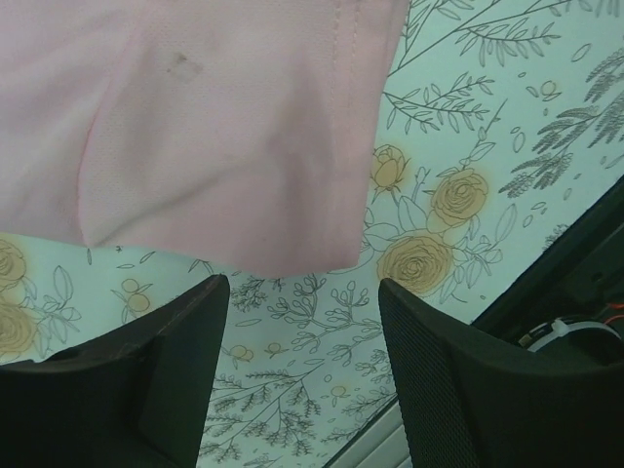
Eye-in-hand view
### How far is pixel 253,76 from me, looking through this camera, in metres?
0.148 m.

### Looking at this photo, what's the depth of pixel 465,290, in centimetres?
20.7 cm.

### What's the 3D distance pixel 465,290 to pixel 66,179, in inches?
7.9 in.

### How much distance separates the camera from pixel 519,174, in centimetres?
17.7 cm.

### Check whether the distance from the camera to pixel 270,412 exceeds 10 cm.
Yes.

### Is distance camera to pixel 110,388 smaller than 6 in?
Yes.

